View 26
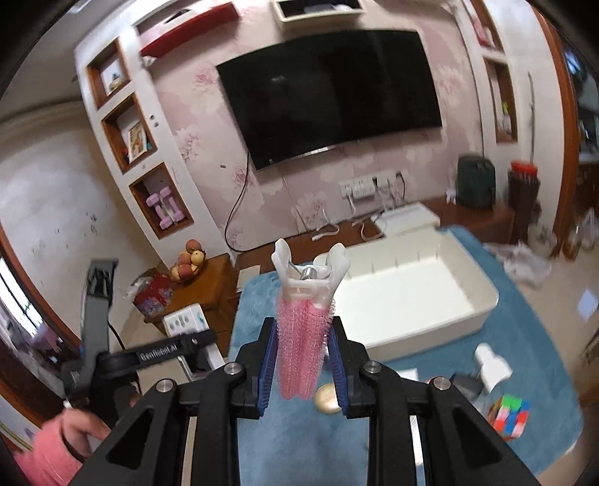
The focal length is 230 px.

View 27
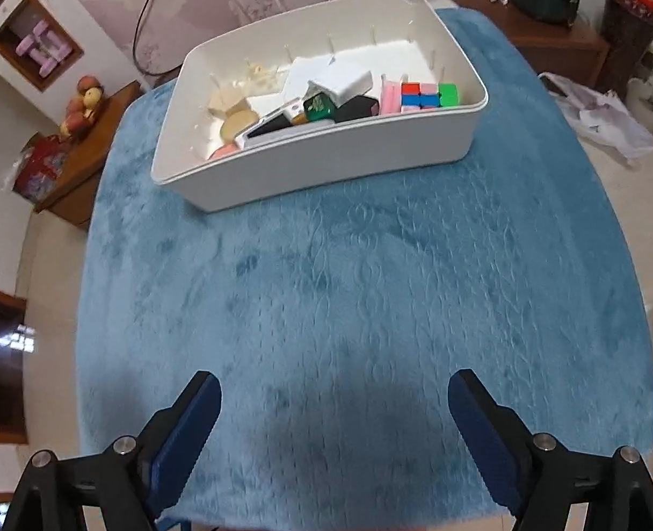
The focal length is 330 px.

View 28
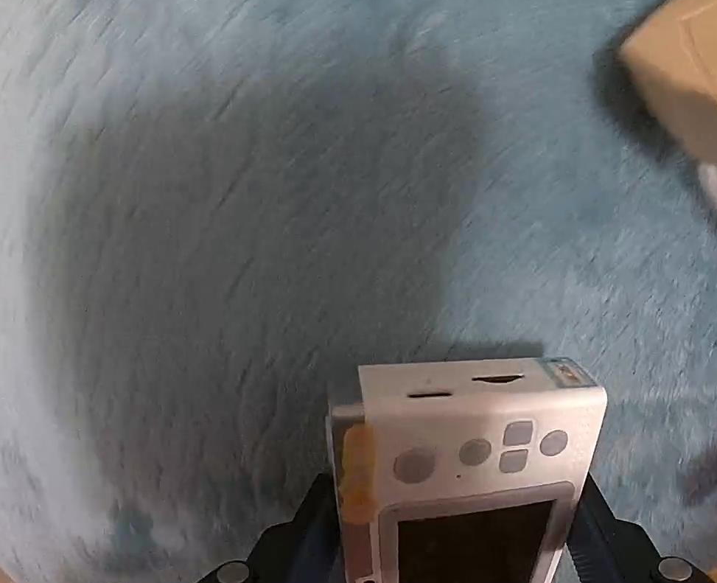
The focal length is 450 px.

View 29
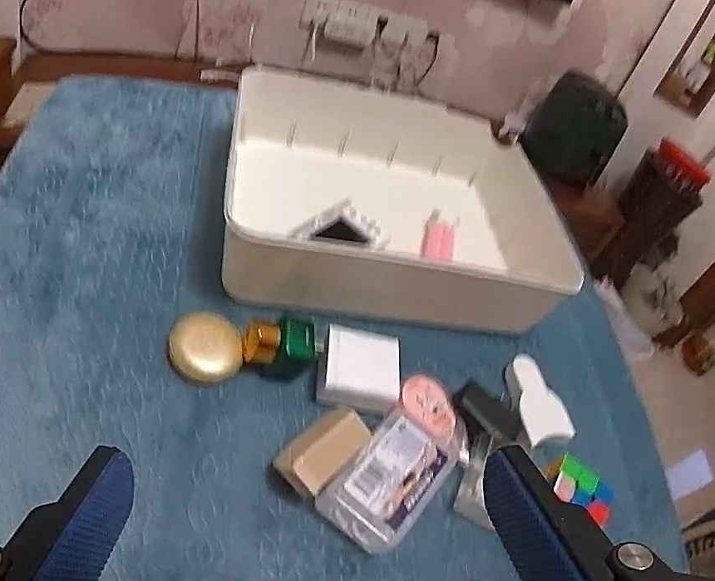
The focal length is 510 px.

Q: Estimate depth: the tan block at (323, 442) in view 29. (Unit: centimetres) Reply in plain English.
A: The depth at the tan block at (323, 442) in view 29 is 29.6 cm.
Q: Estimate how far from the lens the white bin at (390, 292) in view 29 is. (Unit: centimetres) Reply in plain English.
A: The range from the camera to the white bin at (390, 292) in view 29 is 38.9 cm.
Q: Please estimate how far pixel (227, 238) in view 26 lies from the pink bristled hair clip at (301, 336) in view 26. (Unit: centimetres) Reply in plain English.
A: The real-world distance between pixel (227, 238) in view 26 and the pink bristled hair clip at (301, 336) in view 26 is approximately 130.8 cm.
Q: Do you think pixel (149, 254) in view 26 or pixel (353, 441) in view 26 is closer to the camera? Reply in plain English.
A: In the comparison between pixel (149, 254) in view 26 and pixel (353, 441) in view 26, the closer to the camera is pixel (353, 441) in view 26.
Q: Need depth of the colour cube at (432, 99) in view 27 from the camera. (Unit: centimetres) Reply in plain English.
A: The image puts the colour cube at (432, 99) in view 27 at a depth of 25.9 cm.
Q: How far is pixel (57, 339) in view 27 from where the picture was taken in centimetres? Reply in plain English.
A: Along the camera's viewing axis, pixel (57, 339) in view 27 is 121.3 cm out.
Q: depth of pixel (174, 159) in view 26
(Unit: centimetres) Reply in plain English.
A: Pixel (174, 159) in view 26 is at a depth of 91.3 cm.
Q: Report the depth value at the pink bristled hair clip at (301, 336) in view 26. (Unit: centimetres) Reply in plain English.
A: The pink bristled hair clip at (301, 336) in view 26 appears at a camera distance of 10.6 cm.
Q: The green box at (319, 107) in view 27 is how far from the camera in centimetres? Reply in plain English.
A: The green box at (319, 107) in view 27 appears at a camera distance of 27.8 cm.
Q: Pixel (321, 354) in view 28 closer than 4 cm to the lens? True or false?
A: False
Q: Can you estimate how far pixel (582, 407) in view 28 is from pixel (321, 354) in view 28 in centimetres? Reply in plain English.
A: Measured point to point, pixel (321, 354) in view 28 and pixel (582, 407) in view 28 are 5.4 cm apart.
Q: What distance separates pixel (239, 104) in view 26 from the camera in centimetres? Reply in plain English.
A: The camera is separated from pixel (239, 104) in view 26 by 84.3 cm.
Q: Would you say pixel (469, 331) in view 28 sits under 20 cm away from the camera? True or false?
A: True
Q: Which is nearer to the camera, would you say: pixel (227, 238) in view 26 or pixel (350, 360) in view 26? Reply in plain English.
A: Depth-wise, of pixel (227, 238) in view 26 and pixel (350, 360) in view 26, the nearer is pixel (350, 360) in view 26.
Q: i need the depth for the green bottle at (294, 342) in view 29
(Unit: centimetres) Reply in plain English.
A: Judging by eye, the green bottle at (294, 342) in view 29 is 33.9 cm from the camera.
